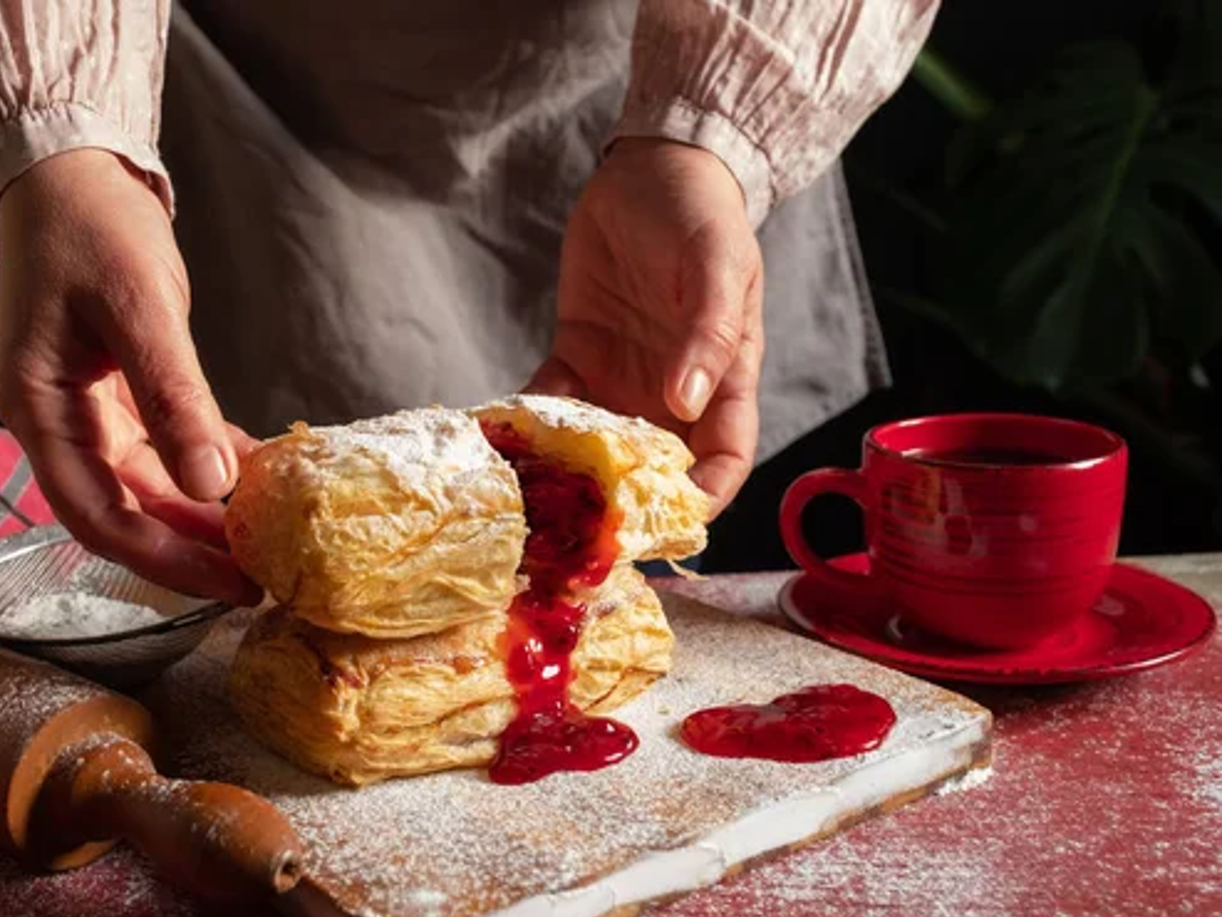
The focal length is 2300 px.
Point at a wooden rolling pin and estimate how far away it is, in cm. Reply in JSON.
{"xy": [45, 764], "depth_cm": 64.9}
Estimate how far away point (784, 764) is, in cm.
68.7
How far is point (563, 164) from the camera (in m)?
1.024
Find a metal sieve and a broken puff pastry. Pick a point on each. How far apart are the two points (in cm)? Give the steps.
Metal sieve: pixel (43, 571), depth ≈ 78.2 cm
Broken puff pastry: pixel (444, 511), depth ≈ 68.7 cm
Difference across the image ≈ 14.0 cm
Depth difference = 78.2 - 68.7 = 9.5 cm
Straight-line distance = √(difference across the image² + depth difference²) = √(14.0² + 9.5²) = 16.9 cm
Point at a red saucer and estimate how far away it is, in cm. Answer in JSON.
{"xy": [1062, 658], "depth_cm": 76.8}
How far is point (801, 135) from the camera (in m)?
0.920
